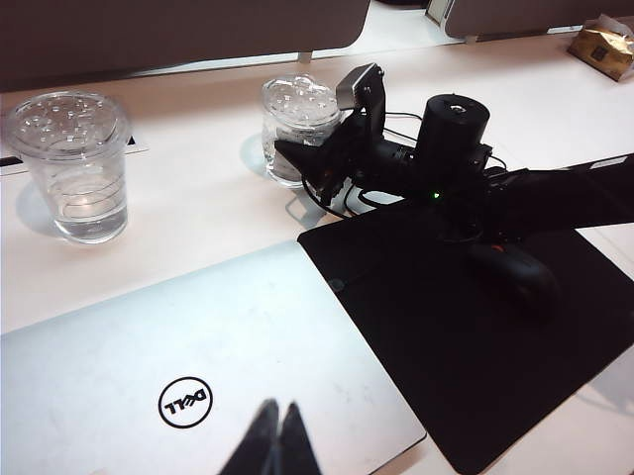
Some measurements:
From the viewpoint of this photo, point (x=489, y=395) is 424 millimetres away.
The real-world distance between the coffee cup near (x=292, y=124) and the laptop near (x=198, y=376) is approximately 270 millimetres.
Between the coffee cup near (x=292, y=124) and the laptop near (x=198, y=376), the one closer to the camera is the laptop.
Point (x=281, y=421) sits 357 millimetres from the camera.
